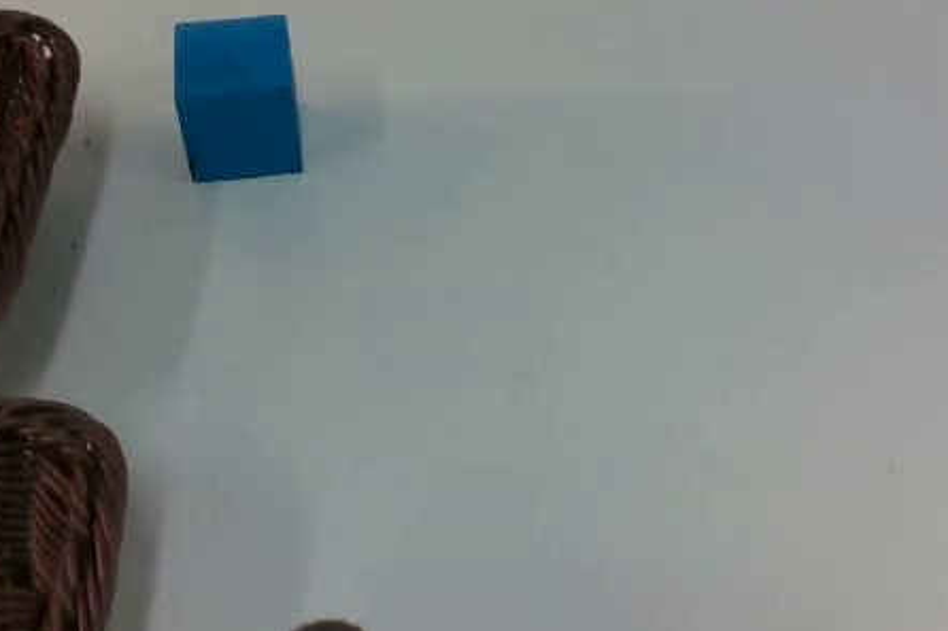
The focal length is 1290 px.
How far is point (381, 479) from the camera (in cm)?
46.6
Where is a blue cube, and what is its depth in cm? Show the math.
Location: (239, 98)
Edge pixels: (227, 20), (244, 176)
Size in the image = √((244 − 227)² + (176 − 20)²) = 157 px
Real size ≈ 6.7 cm
Distance = focal length × real size / size in the image = 1290 × 6.7 / 157 = 55.1 cm
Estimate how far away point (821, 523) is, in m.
0.447
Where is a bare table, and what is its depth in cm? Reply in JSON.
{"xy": [704, 345], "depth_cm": 50.1}
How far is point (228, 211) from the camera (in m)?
0.559
